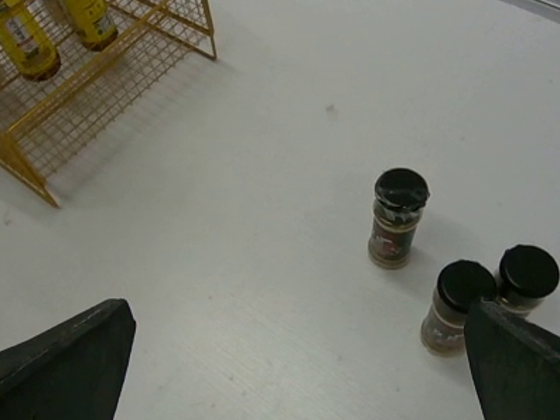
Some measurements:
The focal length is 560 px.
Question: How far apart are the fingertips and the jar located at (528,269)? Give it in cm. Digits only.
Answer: 28.8

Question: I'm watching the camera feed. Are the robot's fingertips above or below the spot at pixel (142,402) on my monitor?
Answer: above

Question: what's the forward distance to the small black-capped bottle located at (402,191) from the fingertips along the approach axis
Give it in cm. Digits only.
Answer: 22.0

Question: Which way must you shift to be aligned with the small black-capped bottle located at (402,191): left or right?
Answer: right

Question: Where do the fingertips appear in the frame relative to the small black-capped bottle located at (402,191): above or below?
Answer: below

